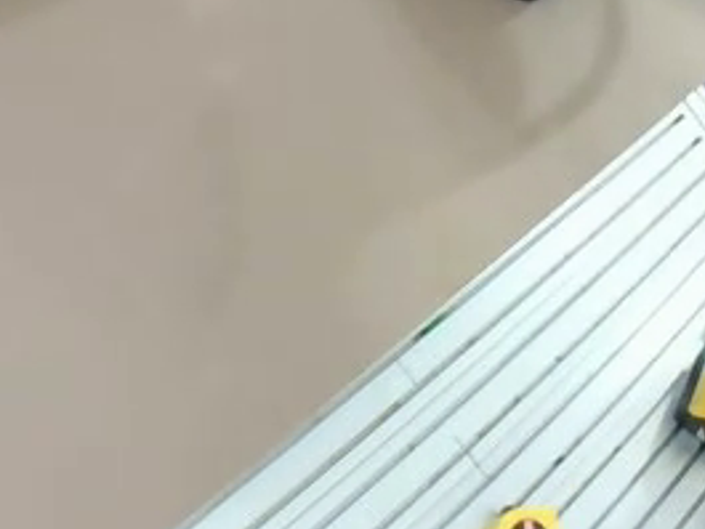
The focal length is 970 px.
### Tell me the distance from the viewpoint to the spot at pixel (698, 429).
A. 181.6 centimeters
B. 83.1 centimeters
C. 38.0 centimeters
B.

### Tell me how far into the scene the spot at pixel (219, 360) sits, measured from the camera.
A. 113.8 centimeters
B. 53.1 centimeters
B.

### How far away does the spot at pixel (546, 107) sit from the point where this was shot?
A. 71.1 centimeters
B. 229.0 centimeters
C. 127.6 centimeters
A.

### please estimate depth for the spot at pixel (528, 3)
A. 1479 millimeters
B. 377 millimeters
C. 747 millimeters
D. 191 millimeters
C.

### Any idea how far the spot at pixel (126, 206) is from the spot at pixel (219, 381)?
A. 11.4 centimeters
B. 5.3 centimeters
A.

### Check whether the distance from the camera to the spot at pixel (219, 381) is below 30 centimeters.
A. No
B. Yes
A.

